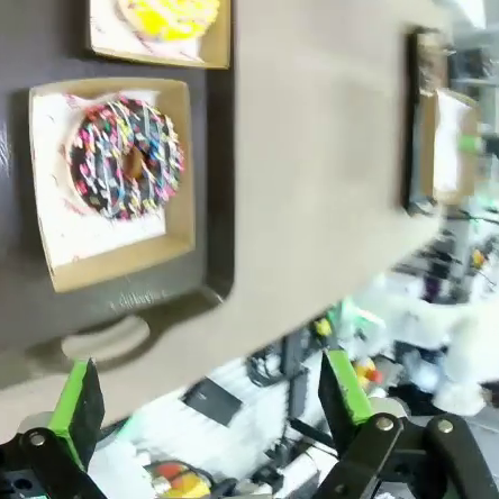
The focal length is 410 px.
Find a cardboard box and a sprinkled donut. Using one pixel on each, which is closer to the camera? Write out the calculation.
Cardboard box: at (130, 259), depth ~ 33.0 cm
Sprinkled donut: at (126, 163), depth ~ 29.2 cm
Depths: 29.2 < 33.0
Closer: sprinkled donut
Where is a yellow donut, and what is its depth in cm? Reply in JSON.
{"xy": [168, 0], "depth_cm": 27.9}
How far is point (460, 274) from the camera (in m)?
2.189
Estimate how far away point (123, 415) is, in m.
0.391
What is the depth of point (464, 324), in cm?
82.3
